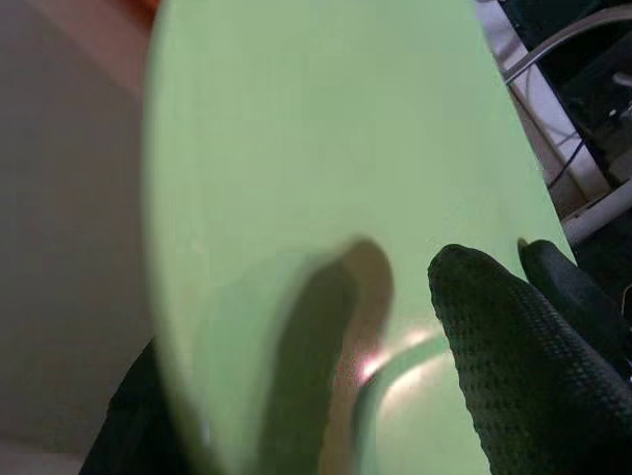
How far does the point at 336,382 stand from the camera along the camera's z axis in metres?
0.09

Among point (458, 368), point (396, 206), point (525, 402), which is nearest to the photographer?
point (525, 402)

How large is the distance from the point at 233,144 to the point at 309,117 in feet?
0.09

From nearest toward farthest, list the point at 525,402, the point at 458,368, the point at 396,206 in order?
the point at 525,402, the point at 458,368, the point at 396,206

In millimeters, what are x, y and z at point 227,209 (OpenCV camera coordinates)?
(-15, -4, 71)

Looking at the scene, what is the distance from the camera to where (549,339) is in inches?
2.54

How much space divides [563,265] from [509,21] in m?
0.49

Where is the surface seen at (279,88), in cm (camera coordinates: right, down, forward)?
(-0.8, -3.2, 9.1)

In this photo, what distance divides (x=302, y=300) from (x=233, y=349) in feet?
0.07

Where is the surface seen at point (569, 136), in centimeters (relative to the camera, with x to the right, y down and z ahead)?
(38.8, -15.4, 64.9)

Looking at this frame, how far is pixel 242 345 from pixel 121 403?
0.02m

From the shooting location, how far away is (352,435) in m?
0.09

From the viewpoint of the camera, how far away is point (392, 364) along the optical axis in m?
0.10

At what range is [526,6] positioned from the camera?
561 mm

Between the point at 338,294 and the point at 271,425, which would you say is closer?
the point at 271,425

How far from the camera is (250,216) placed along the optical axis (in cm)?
7.6

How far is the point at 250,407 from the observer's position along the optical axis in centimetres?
6.5

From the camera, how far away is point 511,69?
55.3cm

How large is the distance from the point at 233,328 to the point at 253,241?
1.6 cm

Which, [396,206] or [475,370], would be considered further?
[396,206]

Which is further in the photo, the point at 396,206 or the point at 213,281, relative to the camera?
the point at 396,206

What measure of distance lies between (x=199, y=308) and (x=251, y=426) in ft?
0.07

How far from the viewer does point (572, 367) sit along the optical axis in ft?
0.20
